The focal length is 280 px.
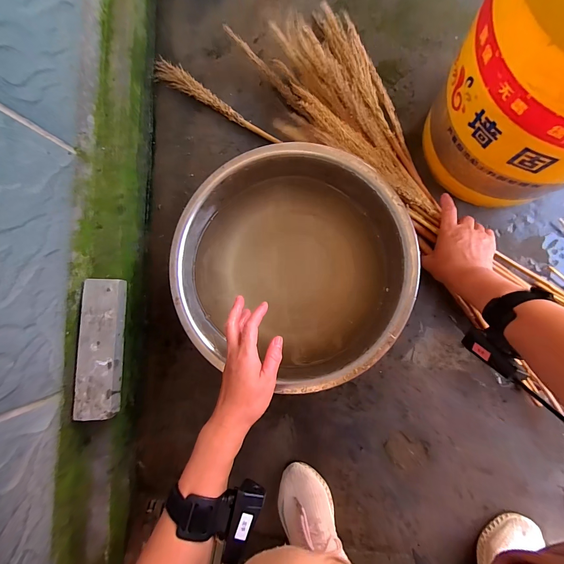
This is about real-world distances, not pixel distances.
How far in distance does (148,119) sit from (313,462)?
2.565ft

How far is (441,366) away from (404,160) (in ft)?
1.218

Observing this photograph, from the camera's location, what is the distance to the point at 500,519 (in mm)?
470

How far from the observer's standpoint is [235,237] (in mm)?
522

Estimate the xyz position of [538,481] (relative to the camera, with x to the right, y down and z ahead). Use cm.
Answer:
(43.1, 33.5, 47.2)

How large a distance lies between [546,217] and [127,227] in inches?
30.39

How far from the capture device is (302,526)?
472mm

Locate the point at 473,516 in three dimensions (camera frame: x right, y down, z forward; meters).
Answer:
(0.331, 0.405, 0.484)

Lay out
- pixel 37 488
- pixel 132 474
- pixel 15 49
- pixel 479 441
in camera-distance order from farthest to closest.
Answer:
pixel 132 474, pixel 479 441, pixel 37 488, pixel 15 49

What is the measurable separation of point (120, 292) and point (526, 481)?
77.9 cm

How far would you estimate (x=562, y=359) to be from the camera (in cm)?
24.4

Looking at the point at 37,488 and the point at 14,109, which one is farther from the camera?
the point at 37,488

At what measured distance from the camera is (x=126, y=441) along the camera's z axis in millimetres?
556

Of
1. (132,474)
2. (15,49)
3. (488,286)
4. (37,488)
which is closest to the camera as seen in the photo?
(488,286)

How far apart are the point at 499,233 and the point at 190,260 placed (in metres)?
0.550

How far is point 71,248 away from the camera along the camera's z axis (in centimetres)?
48.7

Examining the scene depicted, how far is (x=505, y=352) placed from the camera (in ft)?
1.077

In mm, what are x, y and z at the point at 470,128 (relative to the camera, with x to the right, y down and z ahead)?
(252, -204, 374)

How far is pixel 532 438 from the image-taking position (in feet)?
1.558

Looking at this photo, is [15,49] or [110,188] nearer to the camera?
[15,49]

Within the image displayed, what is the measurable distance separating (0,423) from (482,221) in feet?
2.656

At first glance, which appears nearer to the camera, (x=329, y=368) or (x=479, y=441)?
(x=329, y=368)

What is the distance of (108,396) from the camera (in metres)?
0.486
